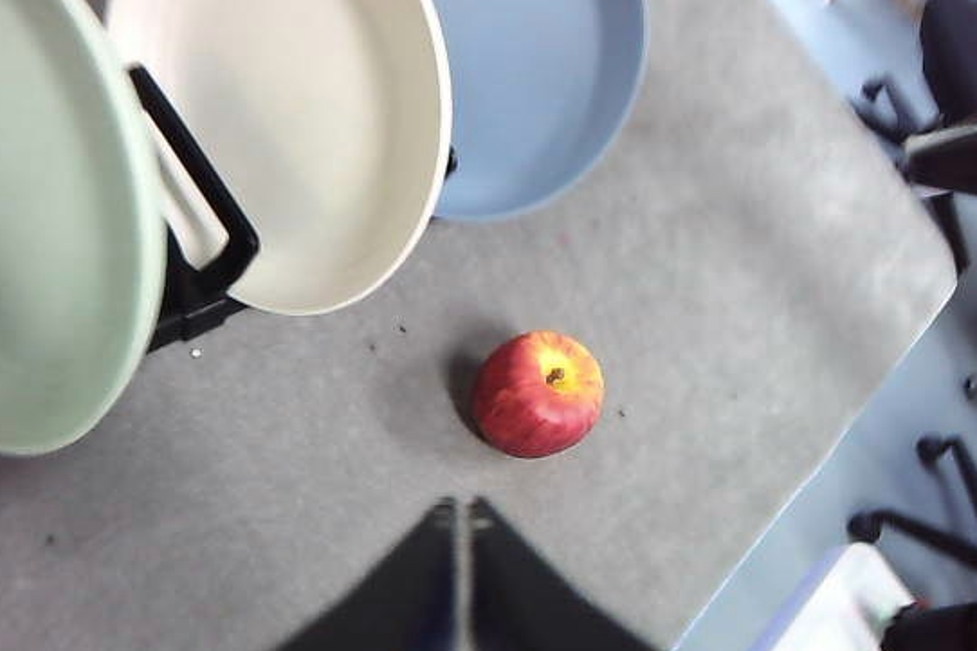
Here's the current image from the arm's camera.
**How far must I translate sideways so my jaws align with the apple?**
From here, 4.2 cm right.

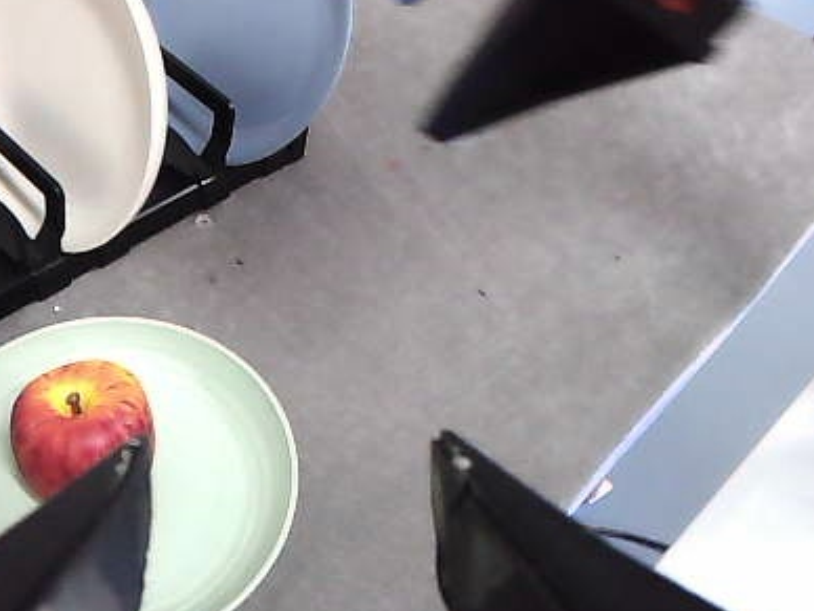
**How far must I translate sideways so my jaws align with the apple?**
From here, 10.4 cm left.

